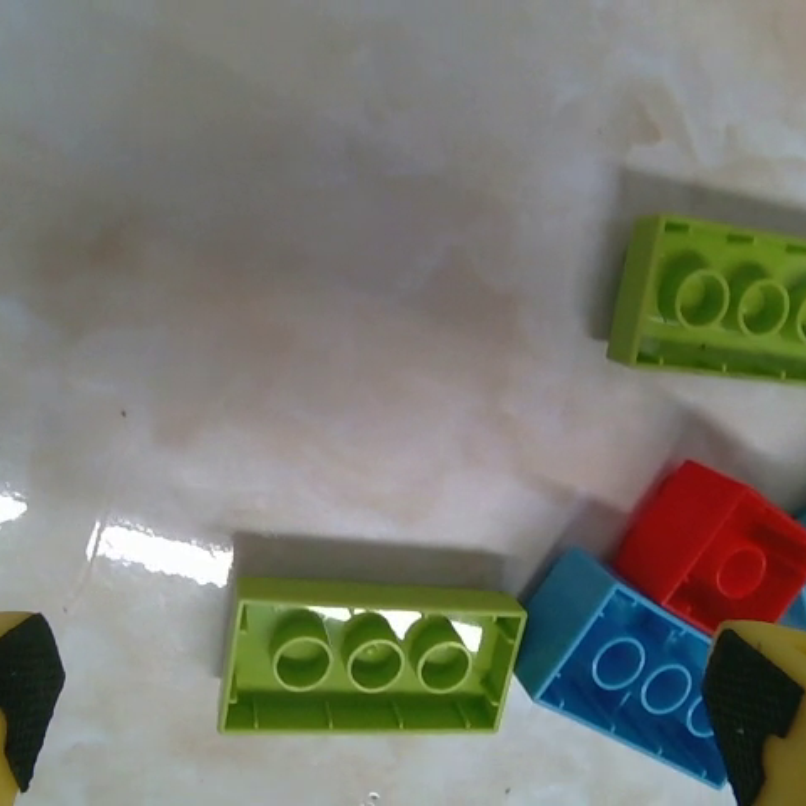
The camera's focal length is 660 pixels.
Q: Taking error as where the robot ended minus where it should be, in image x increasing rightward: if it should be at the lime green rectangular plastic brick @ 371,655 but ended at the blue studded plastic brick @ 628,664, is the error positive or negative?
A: positive
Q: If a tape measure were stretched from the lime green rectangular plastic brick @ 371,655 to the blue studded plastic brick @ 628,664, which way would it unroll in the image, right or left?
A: right
